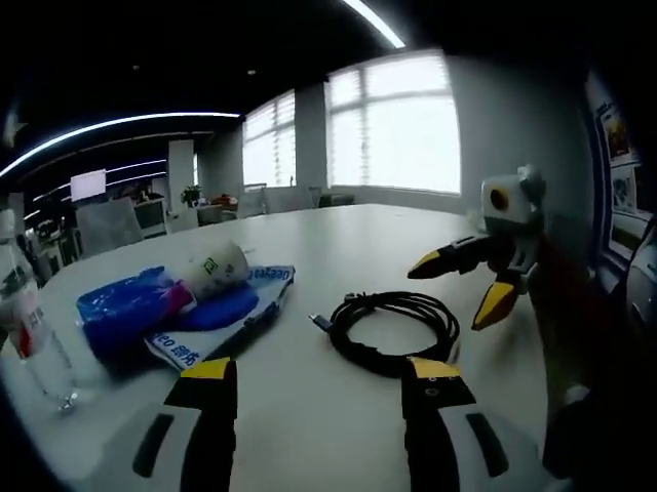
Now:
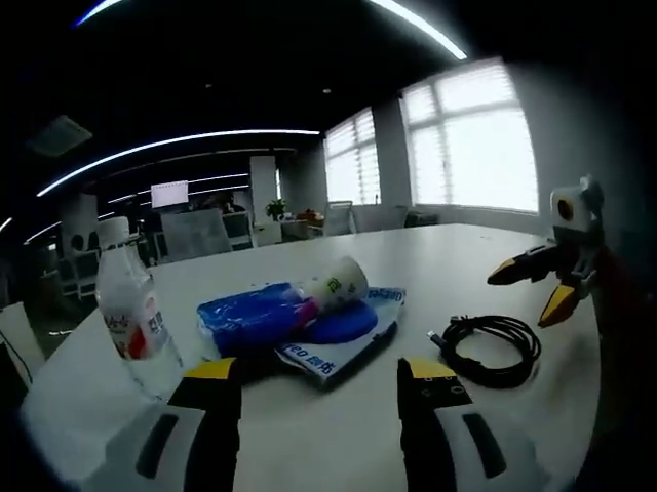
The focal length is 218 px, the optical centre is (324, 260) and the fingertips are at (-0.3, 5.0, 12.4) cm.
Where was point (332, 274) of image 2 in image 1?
[210, 254]
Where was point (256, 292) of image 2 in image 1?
[131, 279]
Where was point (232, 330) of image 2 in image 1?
[99, 321]
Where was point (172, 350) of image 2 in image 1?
[57, 345]
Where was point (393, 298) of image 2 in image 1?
[280, 277]
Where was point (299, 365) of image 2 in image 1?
[165, 356]
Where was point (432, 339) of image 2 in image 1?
[315, 322]
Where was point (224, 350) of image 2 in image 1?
[94, 342]
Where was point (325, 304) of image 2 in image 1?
[204, 288]
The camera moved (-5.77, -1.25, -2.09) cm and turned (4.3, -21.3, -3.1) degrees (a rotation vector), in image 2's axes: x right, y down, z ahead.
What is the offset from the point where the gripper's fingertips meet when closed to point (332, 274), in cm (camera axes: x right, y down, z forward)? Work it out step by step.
In image 1: (210, 254)
Lens distortion: too large to triangulate
Depth ≈ 30.6 cm
Right of the camera = (x - centre x) * depth / focal length = (332 - 324) * 30.6 / 218 = 1.1 cm
Down from the camera = (y - centre y) * depth / focal length = (274 - 260) * 30.6 / 218 = 2.0 cm
Offset = (right, down, depth) - fingertips = (1.1, 2.0, 30.6) - (-0.3, 5.0, 12.4) = (1.4, -3.0, 18.2) cm
Would the fingertips close on that exact spot? no
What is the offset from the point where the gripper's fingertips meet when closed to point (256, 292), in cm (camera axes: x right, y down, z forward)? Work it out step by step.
In image 1: (131, 279)
Lens distortion: too large to triangulate
Depth ≈ 26.5 cm
Right of the camera ≈ -8.6 cm
Down from the camera ≈ 4.0 cm
Offset = (right, down, depth) - fingertips = (-8.6, 4.0, 26.5) - (-0.3, 5.0, 12.4) = (-8.3, -1.0, 14.1) cm
Would the fingertips close on that exact spot? no
